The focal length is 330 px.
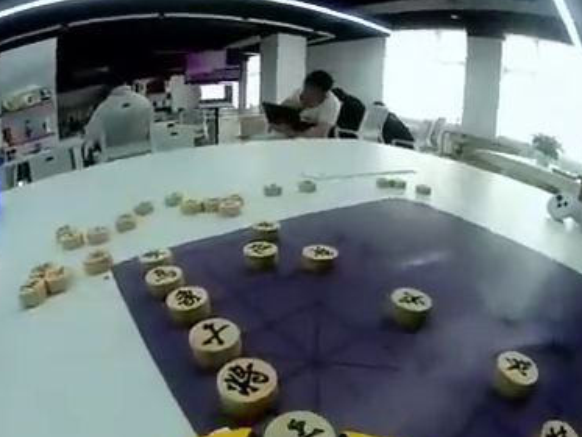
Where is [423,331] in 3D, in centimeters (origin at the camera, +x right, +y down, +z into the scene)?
(8.0, 6.5, 17.7)

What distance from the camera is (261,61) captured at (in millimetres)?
6562

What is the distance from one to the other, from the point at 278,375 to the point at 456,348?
0.10m

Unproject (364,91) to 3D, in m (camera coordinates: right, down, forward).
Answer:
(1.357, -2.455, 5.824)

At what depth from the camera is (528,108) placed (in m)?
3.63

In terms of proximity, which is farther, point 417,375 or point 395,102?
point 395,102

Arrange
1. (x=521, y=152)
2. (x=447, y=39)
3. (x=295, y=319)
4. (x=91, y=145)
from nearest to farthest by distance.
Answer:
1. (x=295, y=319)
2. (x=91, y=145)
3. (x=521, y=152)
4. (x=447, y=39)

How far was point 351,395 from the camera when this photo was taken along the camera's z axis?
0.430 feet

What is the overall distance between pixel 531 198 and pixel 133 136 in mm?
2624

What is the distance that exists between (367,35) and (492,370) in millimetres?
6554

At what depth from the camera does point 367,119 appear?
12.020ft

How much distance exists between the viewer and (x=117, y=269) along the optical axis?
242 mm

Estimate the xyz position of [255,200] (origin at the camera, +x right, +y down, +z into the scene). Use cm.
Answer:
(-4.6, -2.4, 42.4)

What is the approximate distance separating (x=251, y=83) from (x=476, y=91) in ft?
15.08

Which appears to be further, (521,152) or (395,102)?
(395,102)

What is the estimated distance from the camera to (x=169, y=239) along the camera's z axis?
29.9cm

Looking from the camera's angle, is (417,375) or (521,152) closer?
(417,375)

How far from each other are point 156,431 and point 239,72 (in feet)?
11.03

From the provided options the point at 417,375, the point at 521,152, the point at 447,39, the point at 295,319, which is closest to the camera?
the point at 417,375

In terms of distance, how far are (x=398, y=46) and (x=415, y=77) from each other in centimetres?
70.8

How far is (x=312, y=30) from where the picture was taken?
5778mm

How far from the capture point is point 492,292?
0.727 ft

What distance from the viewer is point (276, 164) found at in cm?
67.7
